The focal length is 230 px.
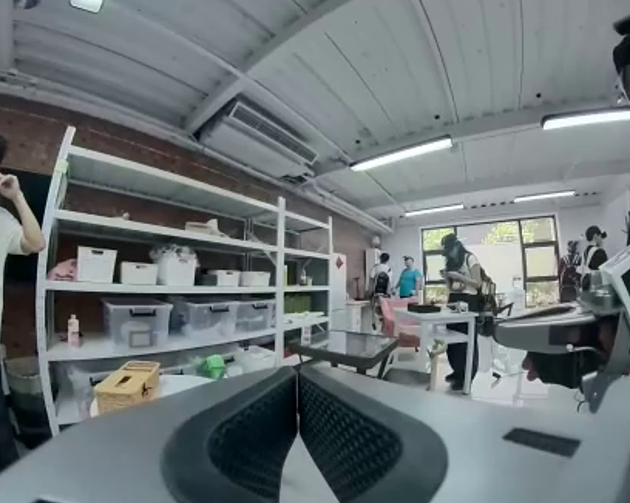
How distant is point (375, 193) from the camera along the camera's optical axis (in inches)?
174.77

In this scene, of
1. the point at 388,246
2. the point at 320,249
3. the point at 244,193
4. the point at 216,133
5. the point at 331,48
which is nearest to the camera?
the point at 331,48

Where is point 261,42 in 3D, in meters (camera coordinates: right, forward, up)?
(-0.373, 1.417, 1.612)

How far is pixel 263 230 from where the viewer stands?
293.0cm

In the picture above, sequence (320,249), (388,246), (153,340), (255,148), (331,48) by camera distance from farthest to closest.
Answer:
(388,246) → (320,249) → (255,148) → (331,48) → (153,340)

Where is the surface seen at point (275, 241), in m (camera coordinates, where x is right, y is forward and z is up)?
(-0.525, 3.083, 0.135)

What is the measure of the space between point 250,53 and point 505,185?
4.190 meters

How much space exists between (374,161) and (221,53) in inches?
74.11

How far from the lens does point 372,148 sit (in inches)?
112.46

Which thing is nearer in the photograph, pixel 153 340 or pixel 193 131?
pixel 153 340

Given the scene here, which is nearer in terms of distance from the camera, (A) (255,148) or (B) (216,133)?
(B) (216,133)

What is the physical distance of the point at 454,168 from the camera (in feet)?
10.871

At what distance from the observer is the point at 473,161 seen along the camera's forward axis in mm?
3035

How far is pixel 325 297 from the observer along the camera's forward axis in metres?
3.050

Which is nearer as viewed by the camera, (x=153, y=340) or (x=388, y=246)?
(x=153, y=340)

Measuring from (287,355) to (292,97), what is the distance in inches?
106.26

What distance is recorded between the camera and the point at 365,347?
56.23 inches

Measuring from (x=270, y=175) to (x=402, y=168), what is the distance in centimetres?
200.2

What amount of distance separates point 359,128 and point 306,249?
188.1 centimetres

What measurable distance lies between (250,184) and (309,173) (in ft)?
2.778

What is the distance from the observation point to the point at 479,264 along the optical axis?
2107 millimetres

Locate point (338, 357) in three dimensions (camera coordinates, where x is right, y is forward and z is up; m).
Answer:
(0.147, 1.300, -0.620)

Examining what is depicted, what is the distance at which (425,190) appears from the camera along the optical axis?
4.135 meters
